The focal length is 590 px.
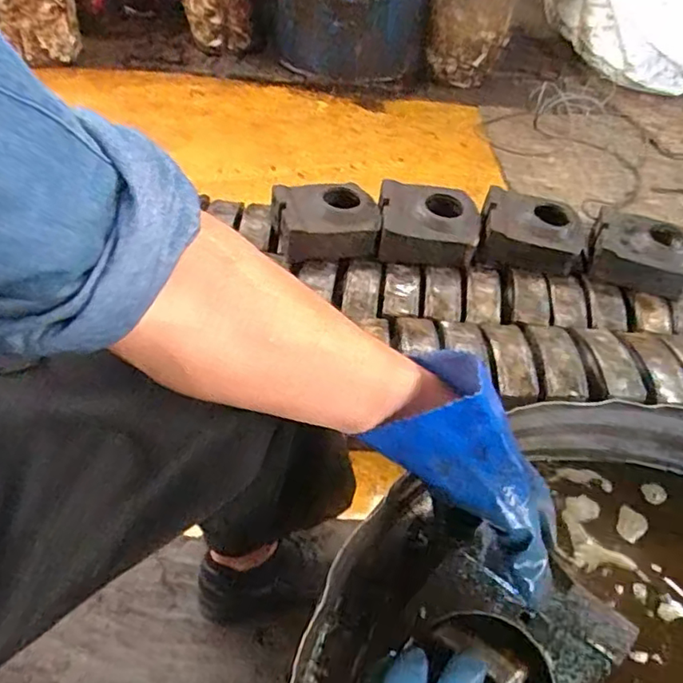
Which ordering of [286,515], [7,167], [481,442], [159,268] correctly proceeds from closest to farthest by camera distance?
[7,167]
[159,268]
[481,442]
[286,515]

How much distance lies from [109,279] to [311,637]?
13.51 inches

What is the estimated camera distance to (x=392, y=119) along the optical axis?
2078 millimetres

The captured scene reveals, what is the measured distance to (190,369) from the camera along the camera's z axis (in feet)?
1.134

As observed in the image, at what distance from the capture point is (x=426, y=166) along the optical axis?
1.897m

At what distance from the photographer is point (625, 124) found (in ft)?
7.217

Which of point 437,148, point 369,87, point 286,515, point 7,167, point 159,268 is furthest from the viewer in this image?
point 369,87

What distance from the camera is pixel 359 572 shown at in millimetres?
521

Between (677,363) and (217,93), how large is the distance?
1908 millimetres

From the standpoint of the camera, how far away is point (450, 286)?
108.5 cm

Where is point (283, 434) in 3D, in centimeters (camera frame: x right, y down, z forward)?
(-6.8, 11.0, 71.1)

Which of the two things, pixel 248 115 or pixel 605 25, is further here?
pixel 605 25

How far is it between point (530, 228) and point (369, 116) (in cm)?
117.5

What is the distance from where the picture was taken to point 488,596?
1.515 feet

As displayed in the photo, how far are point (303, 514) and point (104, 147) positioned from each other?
503 millimetres

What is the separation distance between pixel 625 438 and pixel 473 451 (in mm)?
288

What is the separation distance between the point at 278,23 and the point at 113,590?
81.85 inches

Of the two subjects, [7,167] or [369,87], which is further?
[369,87]

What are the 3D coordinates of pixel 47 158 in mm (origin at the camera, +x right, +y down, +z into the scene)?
(-127, -80, 260)

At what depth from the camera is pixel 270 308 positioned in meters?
0.350

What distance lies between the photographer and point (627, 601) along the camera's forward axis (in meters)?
0.516

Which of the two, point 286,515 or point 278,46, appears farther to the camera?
point 278,46

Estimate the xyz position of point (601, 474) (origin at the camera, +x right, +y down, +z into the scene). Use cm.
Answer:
(27.6, 13.9, 61.9)
